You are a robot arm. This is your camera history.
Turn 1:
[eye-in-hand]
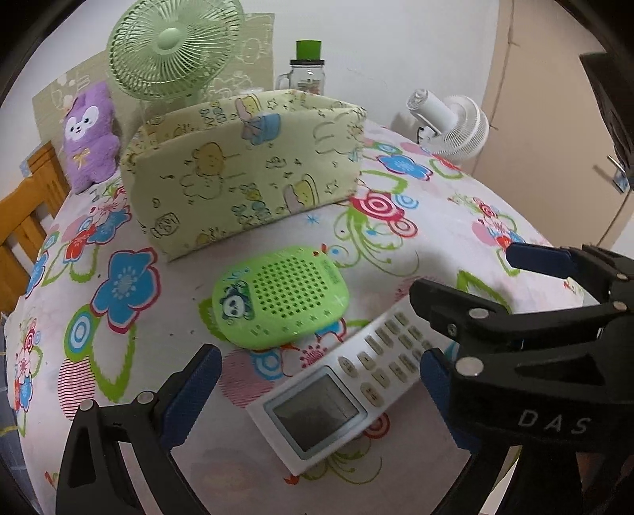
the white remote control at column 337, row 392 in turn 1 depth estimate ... 11cm.
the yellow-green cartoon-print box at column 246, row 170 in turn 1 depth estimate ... 16cm.
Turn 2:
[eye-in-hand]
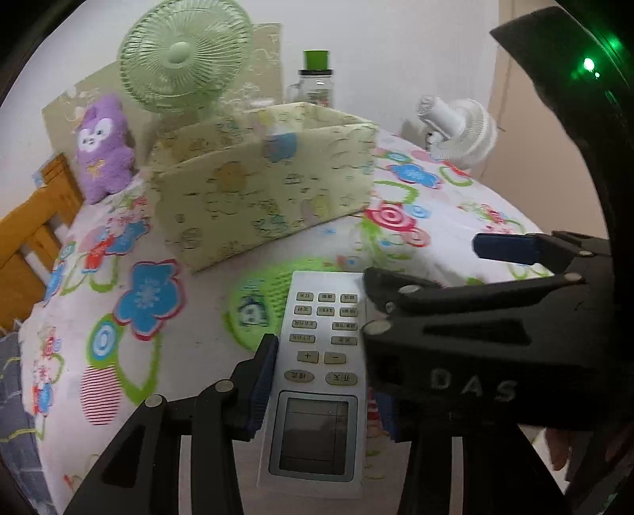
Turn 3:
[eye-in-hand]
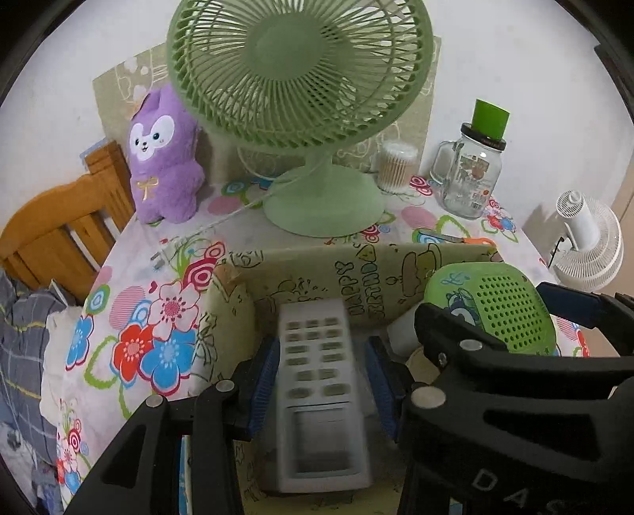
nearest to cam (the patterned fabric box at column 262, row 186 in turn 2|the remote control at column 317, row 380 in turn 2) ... The remote control.
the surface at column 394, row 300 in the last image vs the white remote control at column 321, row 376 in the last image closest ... The white remote control at column 321, row 376 in the last image.
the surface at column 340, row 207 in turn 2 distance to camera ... 23cm.
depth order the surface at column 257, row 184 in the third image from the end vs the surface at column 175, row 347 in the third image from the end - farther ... The surface at column 257, row 184 in the third image from the end.
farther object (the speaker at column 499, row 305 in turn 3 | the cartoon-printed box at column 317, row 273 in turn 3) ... The cartoon-printed box.
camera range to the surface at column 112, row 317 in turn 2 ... 17cm.
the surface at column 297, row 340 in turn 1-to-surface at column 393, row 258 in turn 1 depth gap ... 5cm.
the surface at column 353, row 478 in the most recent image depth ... 8cm.
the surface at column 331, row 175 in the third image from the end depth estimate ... 20cm.
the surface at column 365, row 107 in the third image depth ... 15cm.
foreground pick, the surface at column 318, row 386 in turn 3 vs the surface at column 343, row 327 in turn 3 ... The surface at column 318, row 386 in turn 3.
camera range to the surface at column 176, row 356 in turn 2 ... 15cm.
